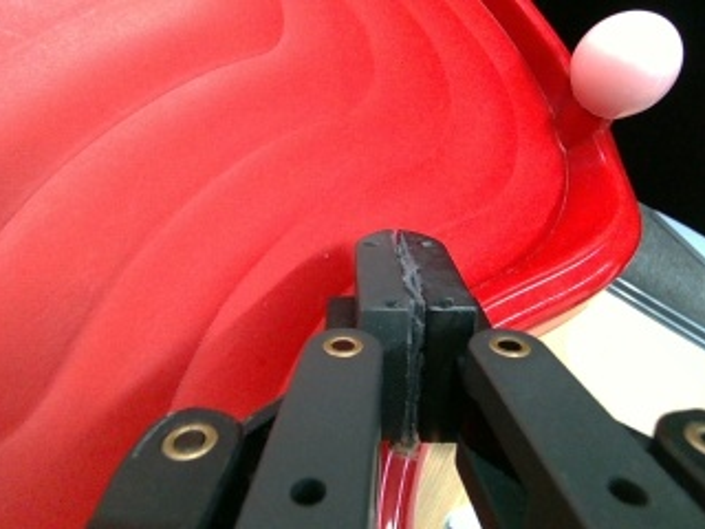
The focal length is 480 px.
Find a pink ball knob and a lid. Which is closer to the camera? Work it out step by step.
Pink ball knob: pixel (626, 62), depth ~ 14.4 cm
Lid: pixel (155, 221), depth ~ 9.1 cm
Compare the depths: 9.1 < 14.4
Answer: lid
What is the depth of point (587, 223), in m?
0.145
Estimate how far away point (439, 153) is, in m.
0.138
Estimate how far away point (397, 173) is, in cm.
12.8
